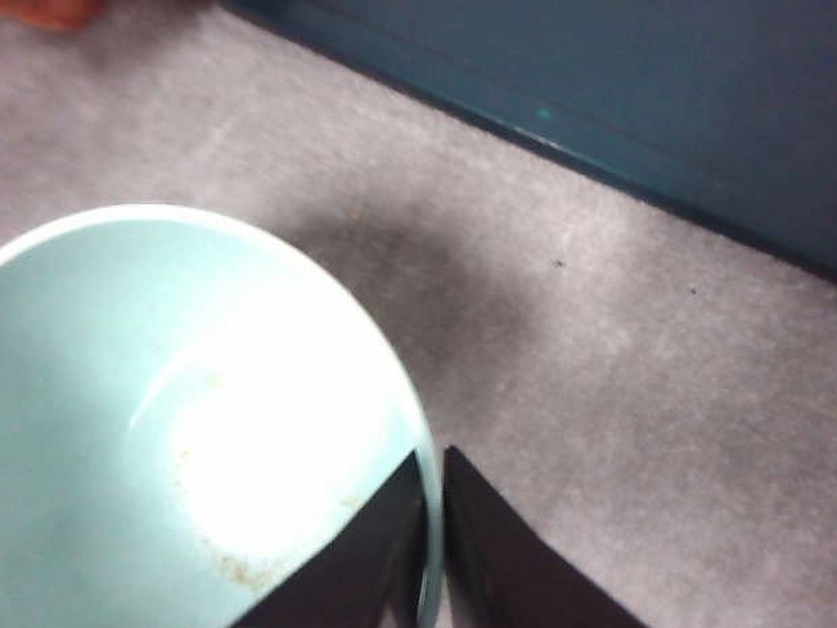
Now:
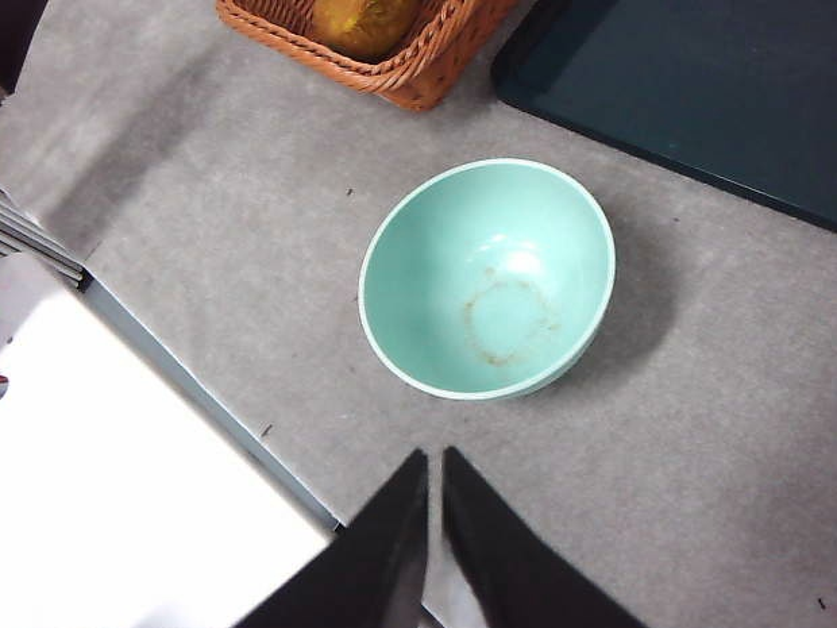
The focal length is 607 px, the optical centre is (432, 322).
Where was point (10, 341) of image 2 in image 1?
out of view
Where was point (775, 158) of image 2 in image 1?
[735, 138]
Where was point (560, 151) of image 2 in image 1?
[340, 118]
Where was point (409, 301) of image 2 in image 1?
[50, 494]
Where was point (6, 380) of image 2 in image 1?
out of view
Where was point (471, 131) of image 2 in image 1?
[168, 72]
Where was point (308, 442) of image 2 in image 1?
out of view
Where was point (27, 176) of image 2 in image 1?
out of view
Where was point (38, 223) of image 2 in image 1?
out of view
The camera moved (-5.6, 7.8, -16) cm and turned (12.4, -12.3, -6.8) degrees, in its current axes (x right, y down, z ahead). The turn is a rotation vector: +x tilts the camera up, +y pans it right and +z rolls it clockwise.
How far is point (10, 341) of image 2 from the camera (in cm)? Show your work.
In image 1: out of view, so can't triangulate
Depth: about 45.1 cm
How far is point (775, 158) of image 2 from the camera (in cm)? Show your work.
In image 1: (735, 138)
Lens distortion: small
With the camera's turn undone = (735, 138) rotated by (-12.4, 12.3, 6.8) degrees = (919, 307)
Parallax in y = 307 - 158 = 149 px
Pixels from centre = 307 - 322 = -15 px
Depth = (focal length * move down - pixels from centre * move ahead) / parallax = (607 * 7.8 - (-15) * (-16)) / 149 = (4734.6 - 240) / 149 = 4494.6 / 149 = 30.2 cm
